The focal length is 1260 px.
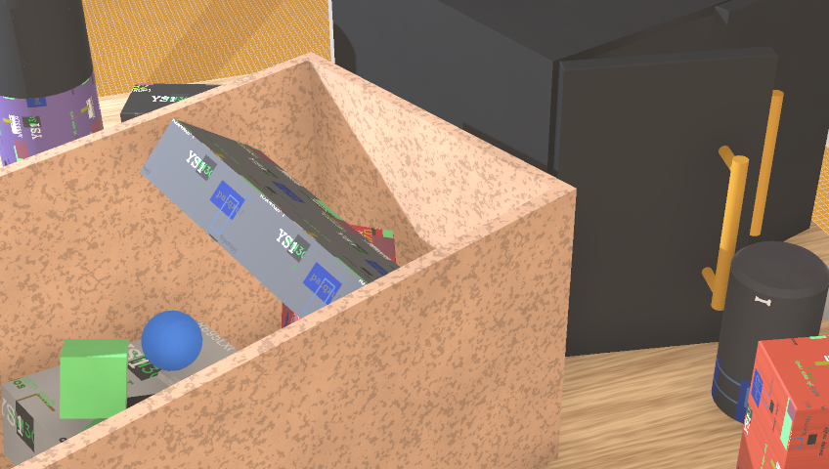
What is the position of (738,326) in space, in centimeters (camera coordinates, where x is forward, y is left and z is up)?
(86.5, -22.2, -6.3)

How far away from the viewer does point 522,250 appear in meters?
0.746

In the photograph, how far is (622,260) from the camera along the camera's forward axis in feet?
3.028

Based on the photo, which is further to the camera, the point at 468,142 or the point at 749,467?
the point at 468,142

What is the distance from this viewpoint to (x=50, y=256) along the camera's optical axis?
0.828 metres

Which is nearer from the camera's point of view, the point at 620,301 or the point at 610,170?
the point at 610,170

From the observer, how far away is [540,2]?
92.3cm

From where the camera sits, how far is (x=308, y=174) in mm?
957

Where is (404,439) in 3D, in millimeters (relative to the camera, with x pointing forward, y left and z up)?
(744, 6, -121)

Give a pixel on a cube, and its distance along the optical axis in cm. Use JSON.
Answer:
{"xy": [93, 378], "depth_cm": 75.8}

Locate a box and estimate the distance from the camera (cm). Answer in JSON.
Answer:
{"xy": [264, 218], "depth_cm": 75.2}

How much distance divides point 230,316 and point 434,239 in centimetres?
18.7

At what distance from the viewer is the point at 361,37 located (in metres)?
1.036

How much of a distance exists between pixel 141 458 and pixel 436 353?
19.6cm

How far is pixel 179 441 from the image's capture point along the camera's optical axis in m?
0.616

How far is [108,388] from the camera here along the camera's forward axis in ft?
2.496

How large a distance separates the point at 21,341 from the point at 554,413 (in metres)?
0.360

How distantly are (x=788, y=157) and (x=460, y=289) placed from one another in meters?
0.435

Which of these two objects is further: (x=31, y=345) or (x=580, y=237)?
(x=580, y=237)
